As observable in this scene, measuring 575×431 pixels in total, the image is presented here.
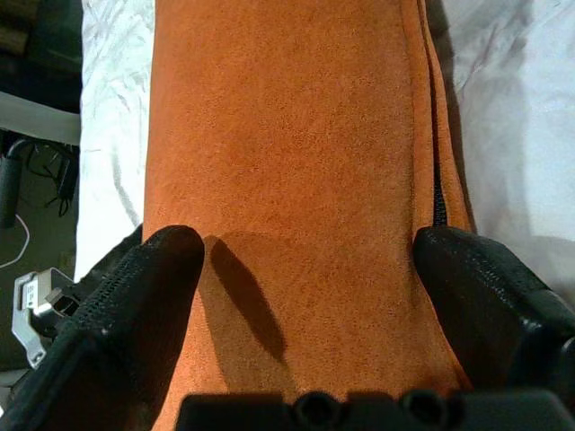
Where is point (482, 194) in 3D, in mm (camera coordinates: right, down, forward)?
(67, -6, 125)

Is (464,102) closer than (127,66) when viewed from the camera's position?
Yes

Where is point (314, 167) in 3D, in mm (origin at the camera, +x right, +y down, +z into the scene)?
(8, -14, 111)

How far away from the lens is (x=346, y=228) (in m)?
0.104

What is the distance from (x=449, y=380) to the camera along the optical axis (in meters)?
0.092

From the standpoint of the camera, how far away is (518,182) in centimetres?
11.8

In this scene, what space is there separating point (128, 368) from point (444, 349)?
0.076 meters

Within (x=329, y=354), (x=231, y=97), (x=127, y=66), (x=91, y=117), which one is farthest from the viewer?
(x=91, y=117)

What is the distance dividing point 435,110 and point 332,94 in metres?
0.043

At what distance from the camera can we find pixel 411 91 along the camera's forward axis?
0.124 m

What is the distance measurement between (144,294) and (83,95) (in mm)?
794

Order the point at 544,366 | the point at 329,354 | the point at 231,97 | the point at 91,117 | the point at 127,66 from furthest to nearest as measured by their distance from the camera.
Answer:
1. the point at 91,117
2. the point at 127,66
3. the point at 231,97
4. the point at 329,354
5. the point at 544,366

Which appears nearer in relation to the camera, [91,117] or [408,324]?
[408,324]

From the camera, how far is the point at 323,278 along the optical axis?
102mm

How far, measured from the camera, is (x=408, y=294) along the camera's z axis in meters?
0.099

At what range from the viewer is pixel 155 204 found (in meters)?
0.139

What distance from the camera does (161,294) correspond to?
7.4 centimetres

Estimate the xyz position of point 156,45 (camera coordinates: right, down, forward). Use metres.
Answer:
(-0.059, -0.075, 0.163)

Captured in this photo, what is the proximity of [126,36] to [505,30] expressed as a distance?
1.886 ft

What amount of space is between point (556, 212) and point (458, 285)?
0.053 metres

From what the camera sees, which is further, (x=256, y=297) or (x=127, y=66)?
(x=127, y=66)

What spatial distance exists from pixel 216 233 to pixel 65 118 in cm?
81.6

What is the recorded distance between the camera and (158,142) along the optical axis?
14.4 centimetres
